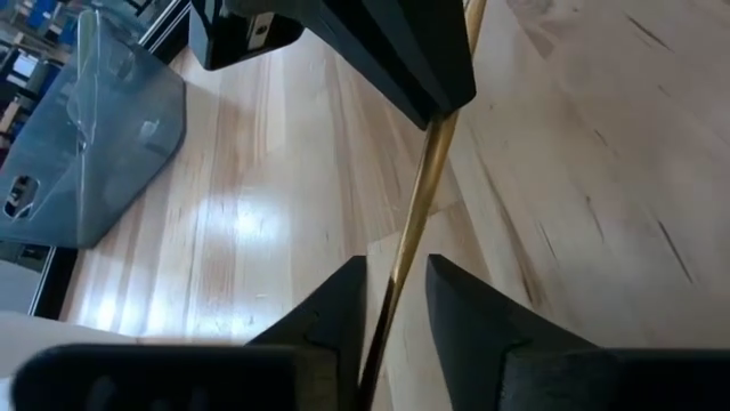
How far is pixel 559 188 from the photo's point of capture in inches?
4.18

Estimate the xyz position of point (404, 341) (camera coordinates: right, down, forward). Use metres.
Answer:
(0.012, 0.043, 0.121)

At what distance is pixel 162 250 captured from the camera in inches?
10.30

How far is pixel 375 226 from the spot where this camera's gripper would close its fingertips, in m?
0.038

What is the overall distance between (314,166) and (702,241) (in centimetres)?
14.7

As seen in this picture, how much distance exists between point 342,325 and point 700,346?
0.250 ft

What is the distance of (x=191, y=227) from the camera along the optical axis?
24.6 cm

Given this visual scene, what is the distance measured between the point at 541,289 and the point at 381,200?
68mm

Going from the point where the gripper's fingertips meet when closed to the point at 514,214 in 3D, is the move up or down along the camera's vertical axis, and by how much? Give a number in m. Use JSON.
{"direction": "up", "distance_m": 0.018}

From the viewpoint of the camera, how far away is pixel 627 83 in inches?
4.11

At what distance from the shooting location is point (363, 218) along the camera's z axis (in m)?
0.151

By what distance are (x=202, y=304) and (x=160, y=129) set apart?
174 millimetres

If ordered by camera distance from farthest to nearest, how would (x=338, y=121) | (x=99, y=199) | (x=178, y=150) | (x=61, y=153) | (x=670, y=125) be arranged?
(x=61, y=153)
(x=99, y=199)
(x=178, y=150)
(x=338, y=121)
(x=670, y=125)

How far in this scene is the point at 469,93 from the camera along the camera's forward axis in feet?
0.343

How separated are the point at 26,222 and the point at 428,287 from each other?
402 millimetres

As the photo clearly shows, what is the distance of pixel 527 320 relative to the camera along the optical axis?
0.219 ft

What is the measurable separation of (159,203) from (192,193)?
55 mm

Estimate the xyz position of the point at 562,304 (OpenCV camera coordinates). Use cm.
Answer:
(5.1, 2.5, 9.6)

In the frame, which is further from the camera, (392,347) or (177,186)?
(177,186)

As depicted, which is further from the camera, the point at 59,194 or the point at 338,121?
the point at 59,194

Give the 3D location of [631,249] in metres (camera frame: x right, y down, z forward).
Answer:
(0.065, 0.010, 0.091)

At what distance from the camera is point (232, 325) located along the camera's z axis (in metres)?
0.181

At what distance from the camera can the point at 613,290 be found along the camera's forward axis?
90 mm

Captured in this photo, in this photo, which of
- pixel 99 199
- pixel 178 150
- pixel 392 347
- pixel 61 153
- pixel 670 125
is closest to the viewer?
pixel 670 125

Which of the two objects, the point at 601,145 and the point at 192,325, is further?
the point at 192,325

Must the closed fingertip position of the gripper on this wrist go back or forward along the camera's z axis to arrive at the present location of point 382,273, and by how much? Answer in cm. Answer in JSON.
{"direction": "forward", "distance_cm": 2.6}

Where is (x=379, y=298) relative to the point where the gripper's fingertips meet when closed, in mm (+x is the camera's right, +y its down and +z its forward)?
(-6, 13, 23)
